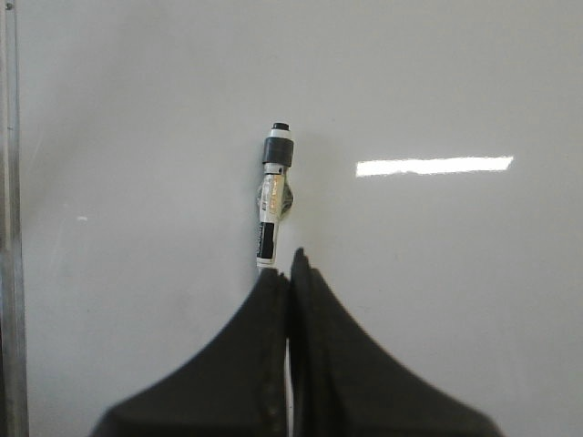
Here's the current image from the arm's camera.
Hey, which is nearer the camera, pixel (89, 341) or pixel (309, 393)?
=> It looks like pixel (309, 393) is nearer.
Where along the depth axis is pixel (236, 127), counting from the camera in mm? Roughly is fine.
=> Close to 387 millimeters.
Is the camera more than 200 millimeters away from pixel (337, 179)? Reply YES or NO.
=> YES.
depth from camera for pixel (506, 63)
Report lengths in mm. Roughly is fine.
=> About 362 millimeters from the camera.
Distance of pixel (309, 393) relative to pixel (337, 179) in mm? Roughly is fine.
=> approx 304 millimeters
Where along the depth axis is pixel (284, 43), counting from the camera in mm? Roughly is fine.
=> 382 millimeters.
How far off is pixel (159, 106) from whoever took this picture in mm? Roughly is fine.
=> It's about 394 millimeters away.
